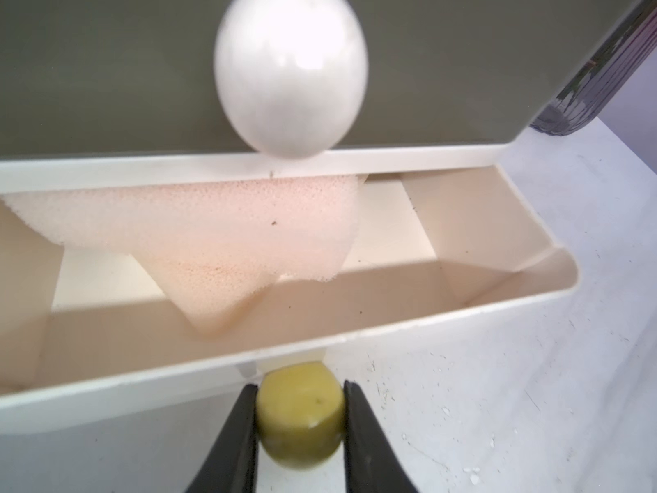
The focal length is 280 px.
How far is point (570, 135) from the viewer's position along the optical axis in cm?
43.0

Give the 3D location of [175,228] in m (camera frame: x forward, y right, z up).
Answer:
(0.086, -0.050, 0.006)

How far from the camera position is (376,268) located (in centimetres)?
16.2

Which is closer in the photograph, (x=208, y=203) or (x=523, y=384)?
(x=208, y=203)

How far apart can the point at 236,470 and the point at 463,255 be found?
13.9 cm

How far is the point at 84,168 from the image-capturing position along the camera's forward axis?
0.067 metres

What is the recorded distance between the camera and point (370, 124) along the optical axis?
8.4 centimetres

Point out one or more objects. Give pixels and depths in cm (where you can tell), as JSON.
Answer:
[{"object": "cream drawer", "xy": [383, 333]}, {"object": "white ball knob", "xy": [289, 76], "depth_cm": 4.3}, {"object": "pale pink sponge", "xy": [213, 238], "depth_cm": 9.2}]

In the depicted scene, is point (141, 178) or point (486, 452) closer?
point (141, 178)

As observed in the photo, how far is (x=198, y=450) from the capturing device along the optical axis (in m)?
0.158

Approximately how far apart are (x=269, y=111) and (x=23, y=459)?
8.78 inches

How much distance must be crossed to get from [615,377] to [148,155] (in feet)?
1.148

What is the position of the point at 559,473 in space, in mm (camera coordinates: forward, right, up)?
(201, 151, -140)

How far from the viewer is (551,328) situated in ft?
0.843

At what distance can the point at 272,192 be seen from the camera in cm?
9.2

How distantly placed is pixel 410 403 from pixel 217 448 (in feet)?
0.550

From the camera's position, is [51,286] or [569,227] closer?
[51,286]

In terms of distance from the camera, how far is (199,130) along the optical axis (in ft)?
0.226
